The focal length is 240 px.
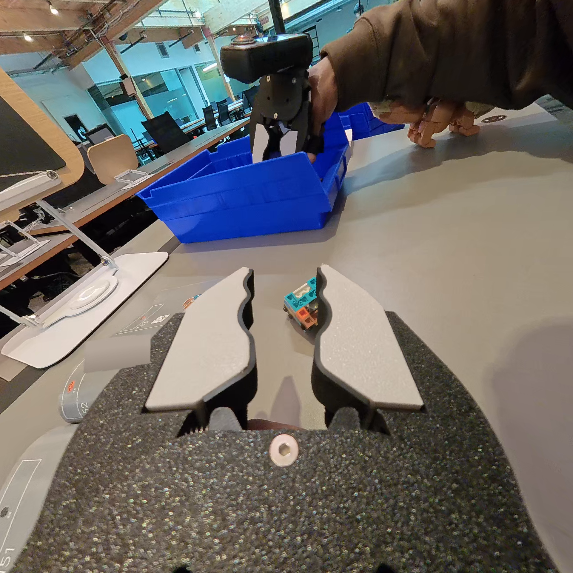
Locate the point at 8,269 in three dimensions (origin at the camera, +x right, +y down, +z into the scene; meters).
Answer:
(-1.378, -0.085, 1.192)

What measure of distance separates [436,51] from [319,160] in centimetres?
20.4

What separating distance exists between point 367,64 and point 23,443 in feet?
1.774

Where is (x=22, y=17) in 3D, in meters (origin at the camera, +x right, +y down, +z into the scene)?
(-4.743, -4.823, 4.314)

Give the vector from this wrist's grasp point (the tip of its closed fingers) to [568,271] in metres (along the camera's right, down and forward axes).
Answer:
(0.211, -0.002, 0.036)

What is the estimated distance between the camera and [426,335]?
17.7 centimetres

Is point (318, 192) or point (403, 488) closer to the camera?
point (403, 488)

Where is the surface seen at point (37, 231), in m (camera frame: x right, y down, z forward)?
(-1.583, -0.350, 1.528)

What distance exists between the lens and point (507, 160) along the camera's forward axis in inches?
12.46

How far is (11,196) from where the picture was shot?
316 millimetres

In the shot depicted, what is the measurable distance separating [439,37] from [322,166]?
21.4 centimetres

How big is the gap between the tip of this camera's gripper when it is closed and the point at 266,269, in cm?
16.1

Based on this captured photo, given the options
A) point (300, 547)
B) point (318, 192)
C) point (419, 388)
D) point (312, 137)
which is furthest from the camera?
point (312, 137)

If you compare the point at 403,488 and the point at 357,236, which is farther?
the point at 357,236

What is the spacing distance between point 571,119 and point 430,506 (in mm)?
560

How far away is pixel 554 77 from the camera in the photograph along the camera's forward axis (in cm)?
26.1

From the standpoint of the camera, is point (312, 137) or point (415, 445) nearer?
point (415, 445)

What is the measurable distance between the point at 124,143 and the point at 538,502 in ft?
7.394

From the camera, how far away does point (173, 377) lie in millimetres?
69

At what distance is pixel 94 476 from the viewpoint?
0.049 metres

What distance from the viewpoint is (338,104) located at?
1.105 feet

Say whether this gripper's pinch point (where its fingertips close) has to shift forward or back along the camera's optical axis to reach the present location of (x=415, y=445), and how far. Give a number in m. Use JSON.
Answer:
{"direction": "back", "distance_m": 0.090}

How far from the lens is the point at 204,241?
0.417m

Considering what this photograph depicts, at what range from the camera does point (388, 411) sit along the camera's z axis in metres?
0.061

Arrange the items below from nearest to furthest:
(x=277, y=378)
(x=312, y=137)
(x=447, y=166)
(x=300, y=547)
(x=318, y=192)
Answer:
1. (x=300, y=547)
2. (x=277, y=378)
3. (x=318, y=192)
4. (x=312, y=137)
5. (x=447, y=166)

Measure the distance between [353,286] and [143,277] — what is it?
0.370 meters

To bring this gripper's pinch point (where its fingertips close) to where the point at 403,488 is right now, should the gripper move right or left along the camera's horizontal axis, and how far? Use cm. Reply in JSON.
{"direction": "right", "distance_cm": 2.2}
